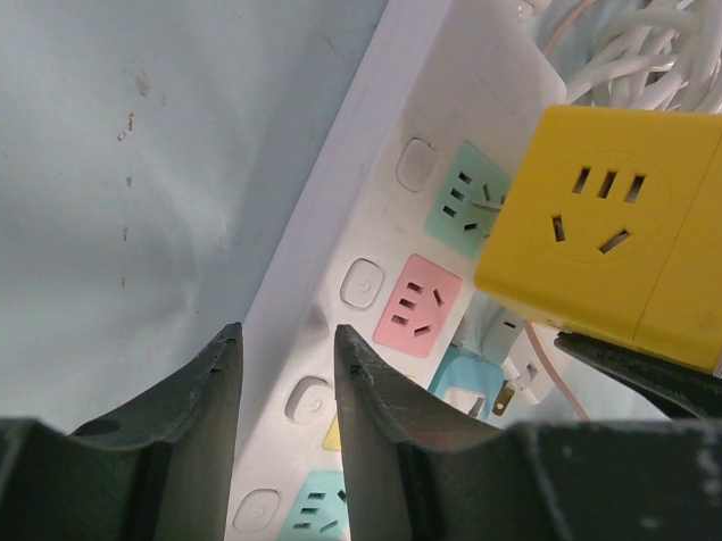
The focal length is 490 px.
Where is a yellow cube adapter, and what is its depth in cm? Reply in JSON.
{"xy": [625, 258], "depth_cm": 11.8}
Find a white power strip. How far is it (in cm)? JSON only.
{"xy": [455, 88], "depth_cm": 15.4}
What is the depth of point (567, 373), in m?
0.327
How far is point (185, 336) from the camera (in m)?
0.163
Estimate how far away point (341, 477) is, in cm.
18.0
